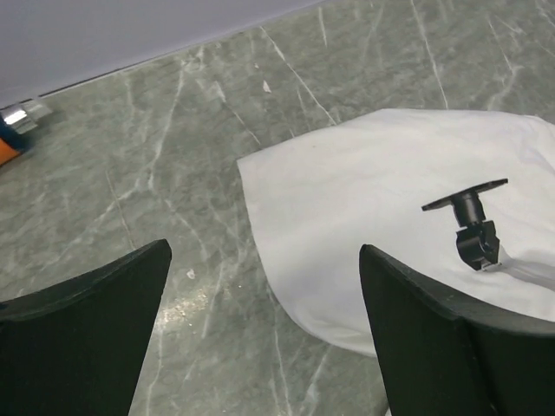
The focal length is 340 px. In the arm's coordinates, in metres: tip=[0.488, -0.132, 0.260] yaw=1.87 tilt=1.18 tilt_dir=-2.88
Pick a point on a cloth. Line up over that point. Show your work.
Cloth: at (330, 191)
Spot straight below the gripper: (251, 287)
Offset right in the picture: about 0.092 m
Offset up in the picture: about 0.116 m
Picture right, in the arm's axes = (cos(yaw), sin(yaw)) = (cos(1.87), sin(1.87)) = (-0.295, 0.956)
Picture up, in the arm's axes = (-sin(yaw), cos(yaw)) = (-0.956, -0.295)
Move = offset right * picture right + offset up * picture up = 0.092 * (-0.295, 0.956) + 0.116 * (-0.956, -0.295) = (-0.138, 0.054) m
New position = tip + move = (0.488, -0.132) + (-0.138, 0.054) = (0.350, -0.078) m
Distance to move = sqrt((-0.138)^2 + 0.054^2) = 0.148 m
Lined up already (within 0.02 m)? 0.148 >= 0.02, so no
